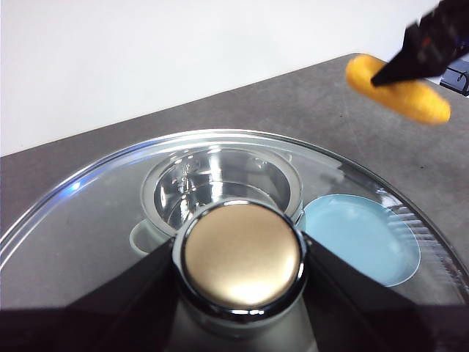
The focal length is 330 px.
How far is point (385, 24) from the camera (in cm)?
117.6
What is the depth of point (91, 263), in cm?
49.3
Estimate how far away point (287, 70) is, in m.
1.07
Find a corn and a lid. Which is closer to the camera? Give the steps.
Corn: pixel (411, 98), depth ≈ 34.7 cm
Lid: pixel (70, 243), depth ≈ 50.2 cm
Comparison: 34.7 < 50.2
Closer: corn
